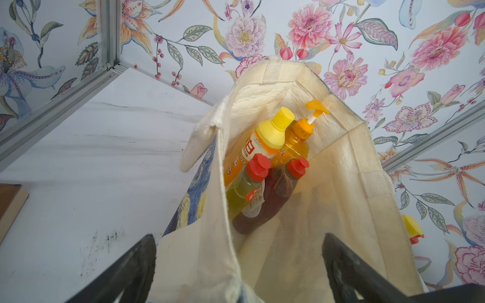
In camera coordinates, the red cap at <258, 166> has a depth of 8.5 inches.
The distance between the lens and the yellow cap at <413, 227> is 9.4 inches.
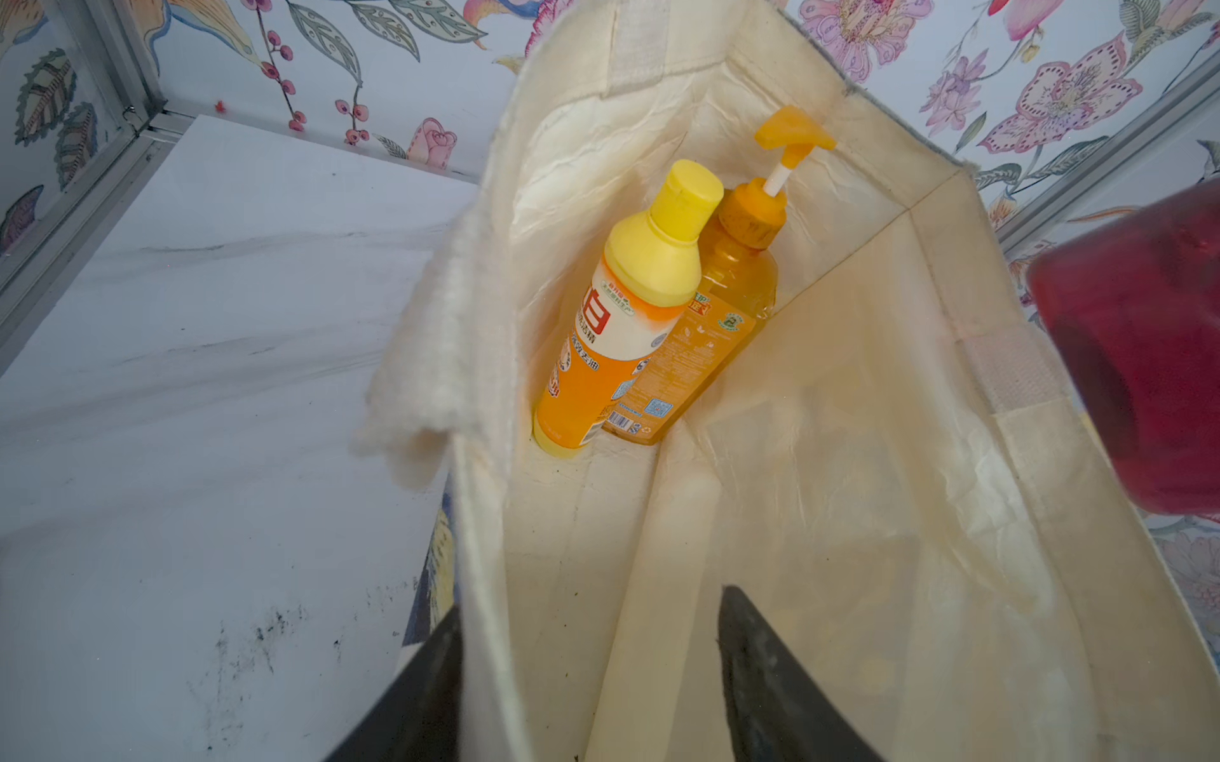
In camera coordinates, the orange yellow-capped bottle at <645, 279> has a depth of 8.2 inches.
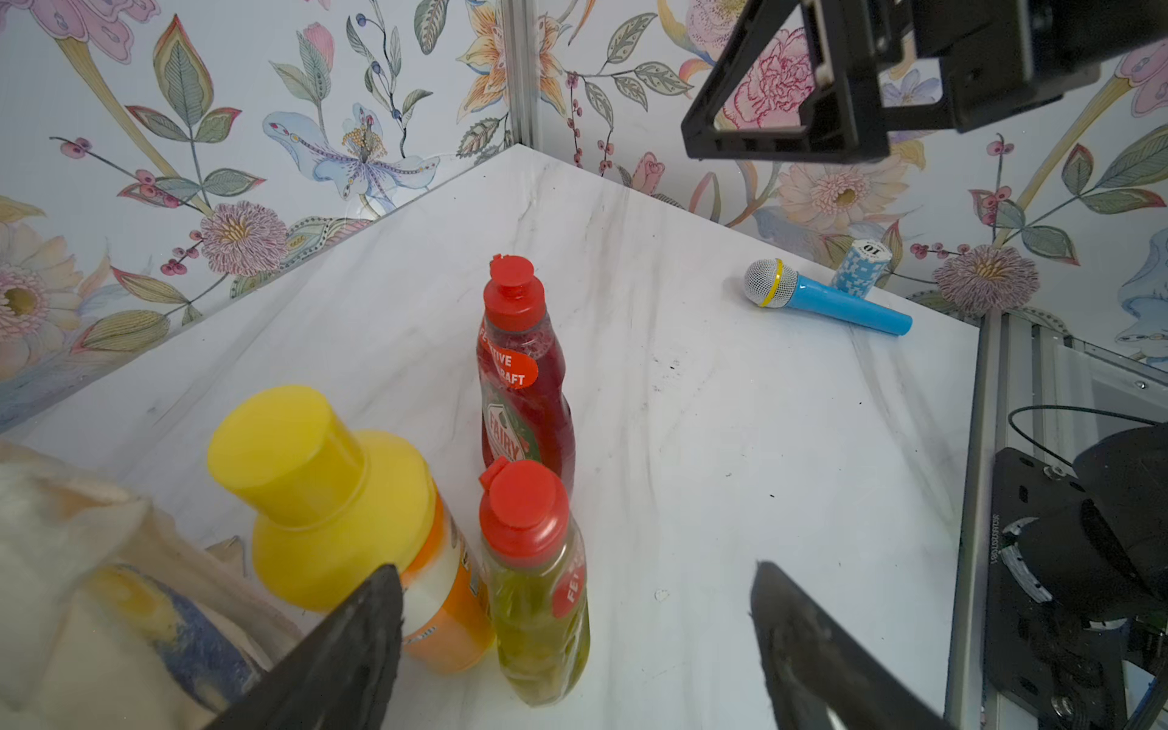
In camera coordinates, the red cap at <513, 295> has a depth of 7.6 inches.
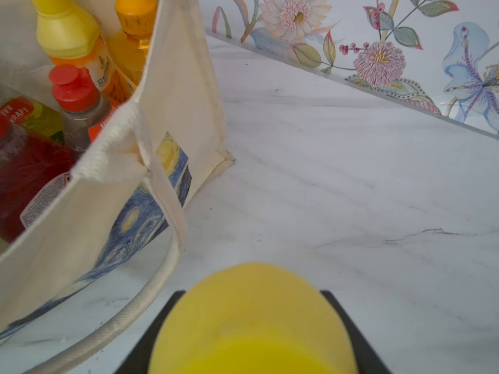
In camera coordinates, the red cap at <74, 90> has a depth of 7.6 inches.
